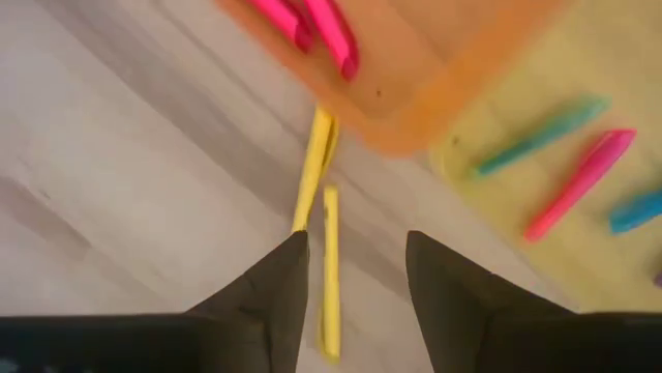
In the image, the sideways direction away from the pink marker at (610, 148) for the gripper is left.
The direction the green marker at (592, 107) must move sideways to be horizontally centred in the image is left.
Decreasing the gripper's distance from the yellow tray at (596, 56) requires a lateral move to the right.
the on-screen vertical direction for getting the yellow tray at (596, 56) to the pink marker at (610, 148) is down
